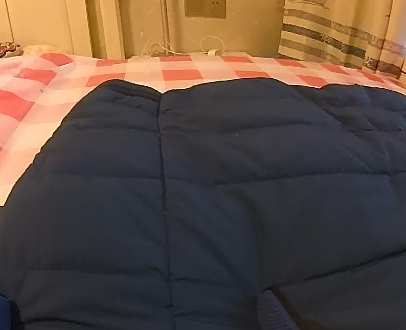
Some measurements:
point (250, 21) or point (167, 234) in front: point (167, 234)
depth reading for point (278, 202): 13.4 cm
nearest to cam (point (84, 166)|point (35, 26)): point (84, 166)
point (128, 293) vs point (41, 29) farther: point (41, 29)
d(point (35, 26), point (278, 202)): 121.9 cm
